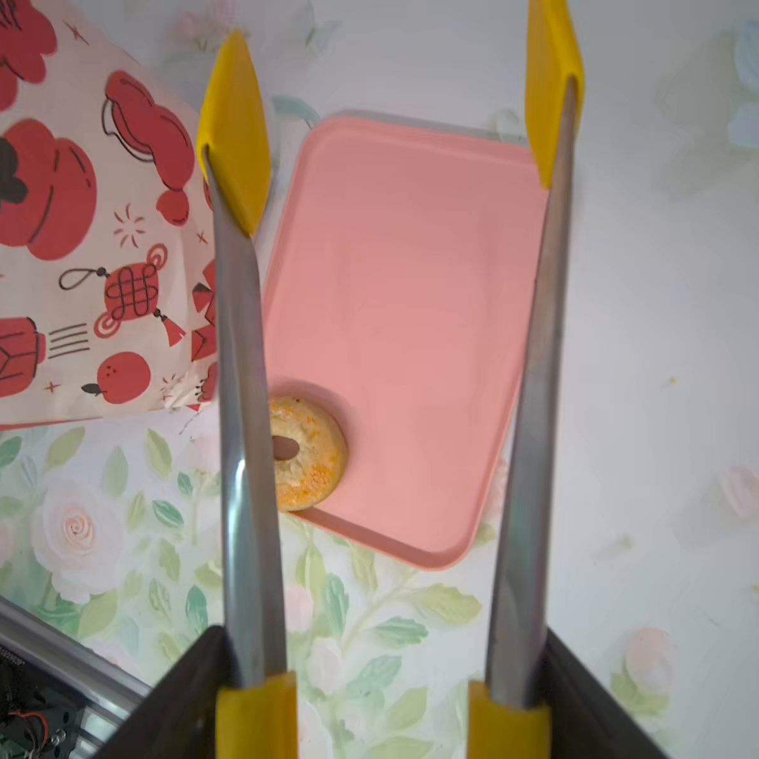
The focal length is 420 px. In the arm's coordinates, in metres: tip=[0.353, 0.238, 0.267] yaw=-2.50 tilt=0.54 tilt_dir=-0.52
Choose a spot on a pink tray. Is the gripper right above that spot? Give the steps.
Pink tray: pixel (405, 257)
Spot straight below the gripper: (451, 476)
Gap right in the picture ~ -0.036 m
Gap up in the picture ~ 0.163 m
Picture right, in the arm's axes = (cos(yaw), sin(yaw)) = (cos(-2.50), sin(-2.50)) = (-0.801, -0.598)
Picture up, in the arm's axes = (-sin(yaw), cos(yaw)) = (0.598, -0.801)
Move = gap right * picture right + gap up * picture up = -0.036 * (-0.801, -0.598) + 0.163 * (0.598, -0.801) = (0.126, -0.109) m
Target = tip + move = (0.353, 0.238) + (0.126, -0.109) = (0.479, 0.129) m
Distance to move = sqrt(0.126**2 + (-0.109)**2) = 0.167 m
Lined up (within 0.02 m)? 0.167 >= 0.02, so no
